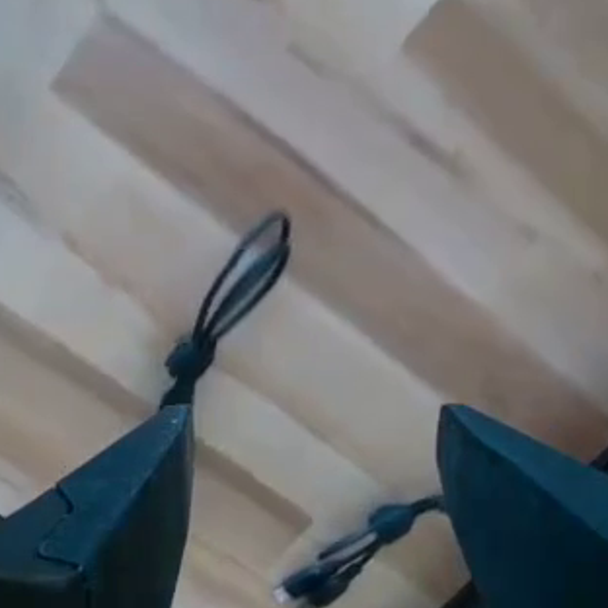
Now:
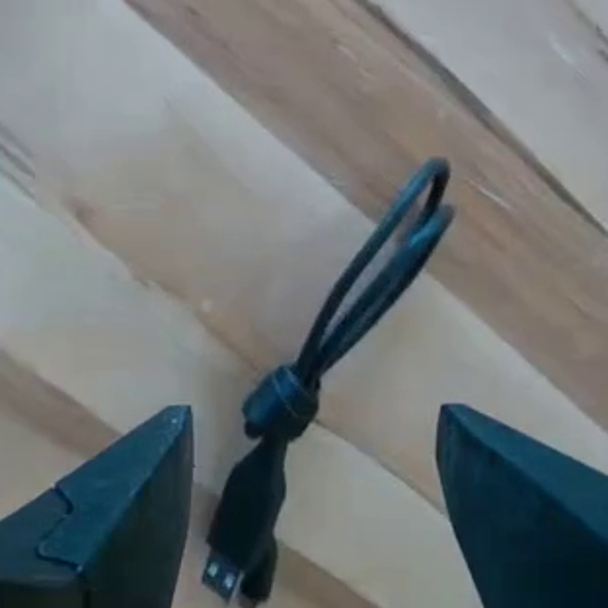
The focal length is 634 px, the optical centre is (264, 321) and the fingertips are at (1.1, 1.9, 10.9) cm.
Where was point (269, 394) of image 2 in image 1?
[177, 350]
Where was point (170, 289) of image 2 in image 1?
[123, 286]
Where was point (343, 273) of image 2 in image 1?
[219, 276]
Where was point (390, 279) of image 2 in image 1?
[254, 281]
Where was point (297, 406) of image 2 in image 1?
[193, 357]
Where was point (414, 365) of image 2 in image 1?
[281, 335]
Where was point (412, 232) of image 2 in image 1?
[266, 251]
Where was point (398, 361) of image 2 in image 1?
[270, 332]
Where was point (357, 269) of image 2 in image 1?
[225, 274]
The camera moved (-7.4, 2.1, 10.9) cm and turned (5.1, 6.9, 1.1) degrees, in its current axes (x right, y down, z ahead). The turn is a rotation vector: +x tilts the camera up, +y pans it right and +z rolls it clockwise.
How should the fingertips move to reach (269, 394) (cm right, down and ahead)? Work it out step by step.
In image 1: (177, 350)
Lens distortion: small
With the camera's turn undone = (177, 350) rotated by (-5.1, -6.9, -1.1) degrees = (98, 411)
Disparity in x = 98 − 269 = -171 px
Pixels from centre = 98 − 264 = -166 px
Depth = (focal length × move right − pixels from centre × move ahead) ÷ disparity = (634 × (-7.4) − (-166) × 10.9) ÷ (-171) = (-4691.6 − (-1809.4)) ÷ (-171) = -2882.2 ÷ (-171) = 16.9 cm
Right of the camera = (x − centre x) × depth ÷ focal length = (269 − 264) × 16.9 ÷ 634 = 0.1 cm
Down from the camera = (y − centre y) × depth ÷ focal length = (394 − 321) × 16.9 ÷ 634 = 1.9 cm
From the fingertips = (right, down, depth) − fingertips = (0.1, 1.9, 16.9) − (1.1, 1.9, 10.9) = (-1.0, 0.0, 6.0) cm
Would closing now pinch that exact spot? no
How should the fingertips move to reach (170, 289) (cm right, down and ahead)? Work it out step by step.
In image 1: (123, 286)
Lens distortion: small
With the camera's turn undone = (123, 286) rotated by (-5.1, -6.9, -1.1) degrees = (40, 346)
Disparity in x = 40 − 170 = -130 px
Pixels from centre = 40 − 264 = -224 px
Depth = (focal length × move right − pixels from centre × move ahead) ÷ disparity = (634 × (-7.4) − (-224) × 10.9) ÷ (-130) = (-4691.6 − (-2441.6)) ÷ (-130) = -2250 ÷ (-130) = 17.3 cm
Right of the camera = (x − centre x) × depth ÷ focal length = (170 − 264) × 17.3 ÷ 634 = -2.6 cm
Down from the camera = (y − centre y) × depth ÷ focal length = (289 − 321) × 17.3 ÷ 634 = -0.9 cm
From the fingertips = (right, down, depth) − fingertips = (-2.6, -0.9, 17.3) − (1.1, 1.9, 10.9) = (-3.7, -2.8, 6.4) cm
Would closing now pinch that exact spot? no
